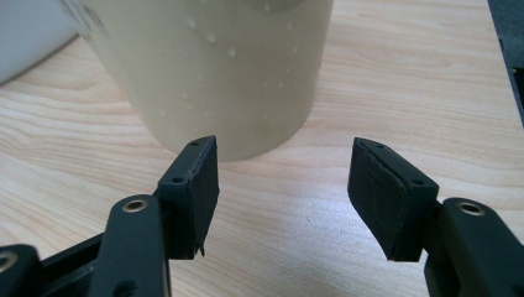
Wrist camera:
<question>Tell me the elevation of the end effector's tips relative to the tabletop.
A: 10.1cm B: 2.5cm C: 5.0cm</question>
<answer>C: 5.0cm</answer>
